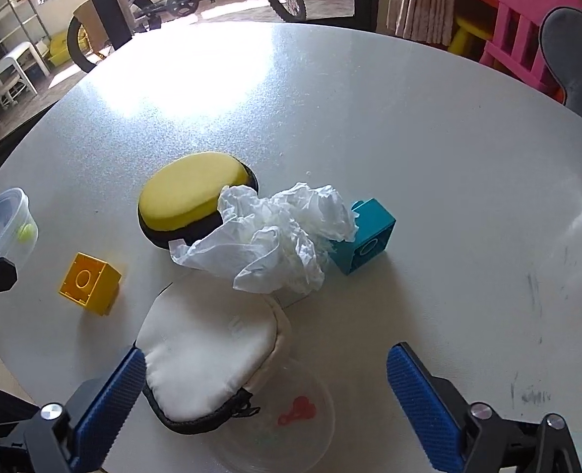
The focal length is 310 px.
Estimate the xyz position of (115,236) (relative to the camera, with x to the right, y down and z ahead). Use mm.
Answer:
(-131, -3, 202)

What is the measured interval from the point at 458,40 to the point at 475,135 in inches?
45.68

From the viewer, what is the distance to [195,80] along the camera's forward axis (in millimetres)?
308

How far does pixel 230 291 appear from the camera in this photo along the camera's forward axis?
139 millimetres

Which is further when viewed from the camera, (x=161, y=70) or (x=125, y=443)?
(x=161, y=70)

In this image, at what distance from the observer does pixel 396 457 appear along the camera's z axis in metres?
0.120

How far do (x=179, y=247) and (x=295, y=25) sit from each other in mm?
401

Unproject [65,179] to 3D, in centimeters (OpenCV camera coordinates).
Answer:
(-22.6, -6.4, 24.6)

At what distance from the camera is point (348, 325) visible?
159 mm

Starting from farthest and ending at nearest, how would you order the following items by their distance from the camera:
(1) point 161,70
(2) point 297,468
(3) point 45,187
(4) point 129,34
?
(4) point 129,34, (1) point 161,70, (3) point 45,187, (2) point 297,468

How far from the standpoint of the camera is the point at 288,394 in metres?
0.142

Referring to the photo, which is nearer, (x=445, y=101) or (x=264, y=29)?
(x=445, y=101)

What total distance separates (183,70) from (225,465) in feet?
1.313

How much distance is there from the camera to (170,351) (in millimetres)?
131

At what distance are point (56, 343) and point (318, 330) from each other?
18.2 cm

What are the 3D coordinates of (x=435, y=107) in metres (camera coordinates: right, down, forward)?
(0.142, -0.127, 0.255)

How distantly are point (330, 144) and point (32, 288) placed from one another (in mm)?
274

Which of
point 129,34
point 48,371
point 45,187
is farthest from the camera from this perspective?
point 129,34

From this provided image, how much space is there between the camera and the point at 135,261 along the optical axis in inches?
7.44

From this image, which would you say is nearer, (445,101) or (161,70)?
(445,101)

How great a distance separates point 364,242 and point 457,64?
0.332 meters

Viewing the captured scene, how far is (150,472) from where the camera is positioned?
0.118 m

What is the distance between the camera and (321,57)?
0.313 metres
